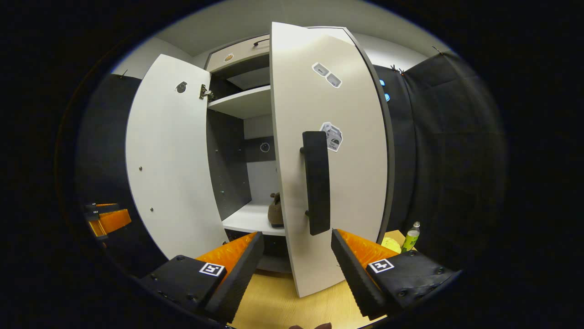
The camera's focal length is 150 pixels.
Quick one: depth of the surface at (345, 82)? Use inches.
~10.3 inches.
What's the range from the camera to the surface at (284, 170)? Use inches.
~10.9 inches.
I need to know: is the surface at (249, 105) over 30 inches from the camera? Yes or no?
No.
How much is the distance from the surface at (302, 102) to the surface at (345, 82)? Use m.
~0.121 metres.
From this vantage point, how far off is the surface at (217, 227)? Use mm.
~382 millimetres.
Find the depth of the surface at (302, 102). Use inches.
~10.4 inches.
